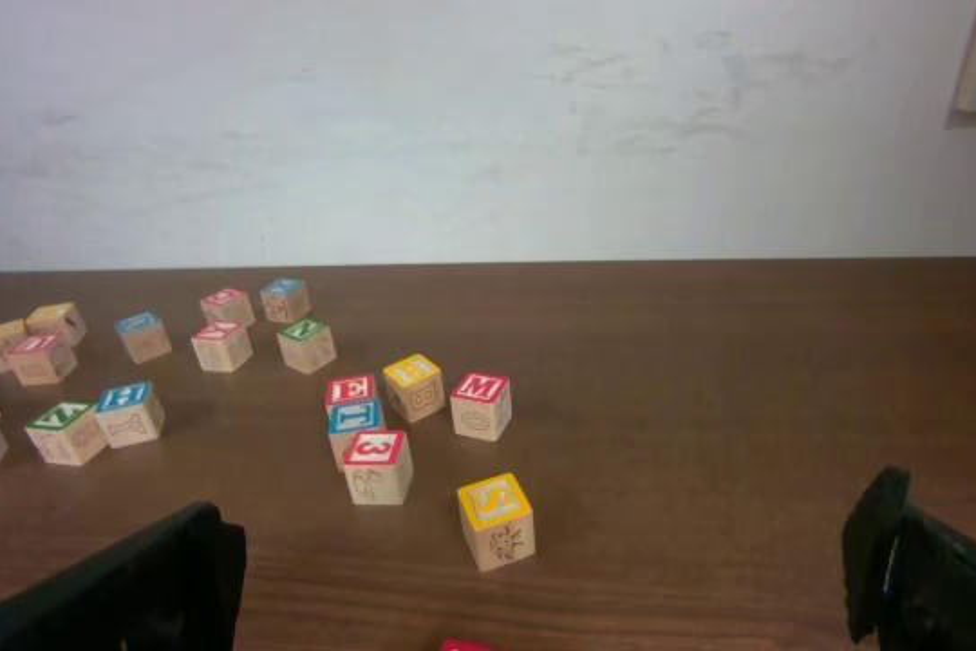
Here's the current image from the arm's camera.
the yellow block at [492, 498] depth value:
11.6 inches
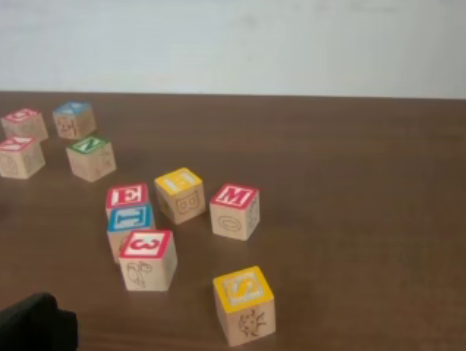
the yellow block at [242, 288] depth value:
11.5 inches
